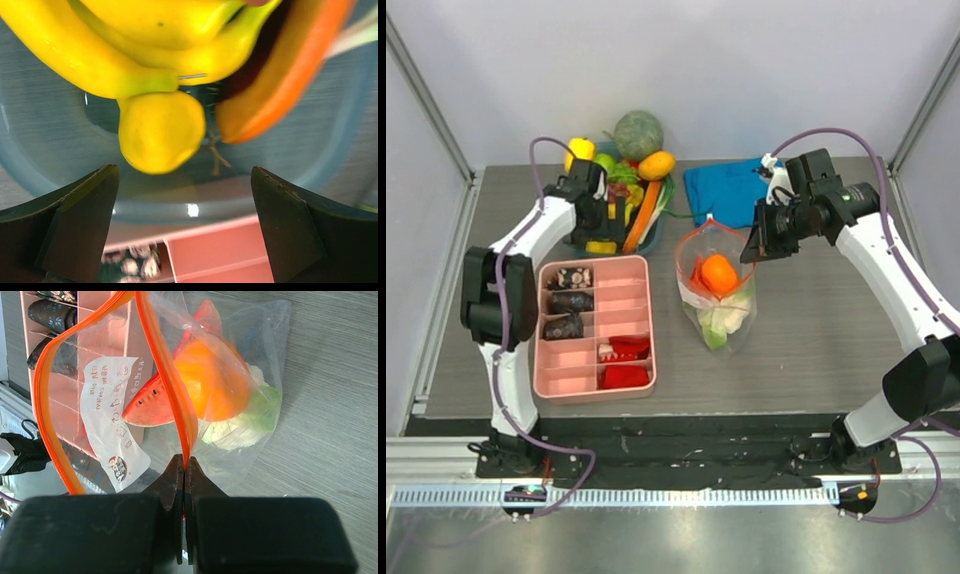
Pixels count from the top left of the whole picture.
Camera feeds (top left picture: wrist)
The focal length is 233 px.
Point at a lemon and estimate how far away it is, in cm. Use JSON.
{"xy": [160, 130], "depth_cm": 16.3}
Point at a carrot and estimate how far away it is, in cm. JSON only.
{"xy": [283, 77], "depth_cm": 15.2}
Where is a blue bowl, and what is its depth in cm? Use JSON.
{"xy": [72, 171], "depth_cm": 23.5}
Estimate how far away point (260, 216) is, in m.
0.13
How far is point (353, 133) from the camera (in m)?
0.26
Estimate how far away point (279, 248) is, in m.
0.10
